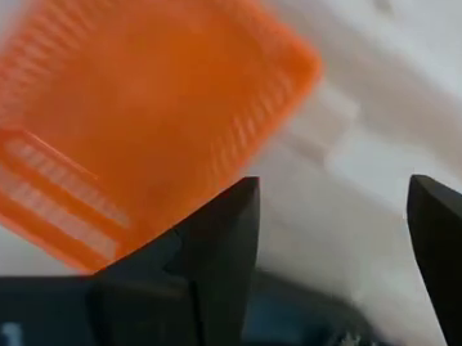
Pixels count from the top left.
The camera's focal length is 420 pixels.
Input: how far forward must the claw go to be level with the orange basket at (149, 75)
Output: about 5.3 inches
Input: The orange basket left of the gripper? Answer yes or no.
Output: yes
